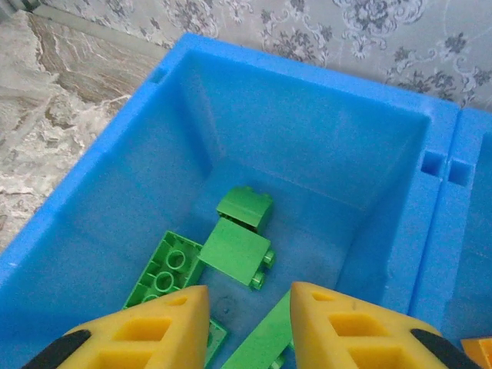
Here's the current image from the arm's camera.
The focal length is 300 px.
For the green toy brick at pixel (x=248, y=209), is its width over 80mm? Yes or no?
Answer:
no
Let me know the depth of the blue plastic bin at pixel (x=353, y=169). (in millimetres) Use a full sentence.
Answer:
Measured from the camera, the blue plastic bin at pixel (x=353, y=169) is 187mm away.
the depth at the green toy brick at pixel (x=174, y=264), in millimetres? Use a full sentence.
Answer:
Seen from the camera, the green toy brick at pixel (x=174, y=264) lies at a depth of 206mm.
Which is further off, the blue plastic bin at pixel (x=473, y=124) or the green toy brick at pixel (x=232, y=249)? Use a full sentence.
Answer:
Of the two, the blue plastic bin at pixel (x=473, y=124) and the green toy brick at pixel (x=232, y=249), the farther is the green toy brick.
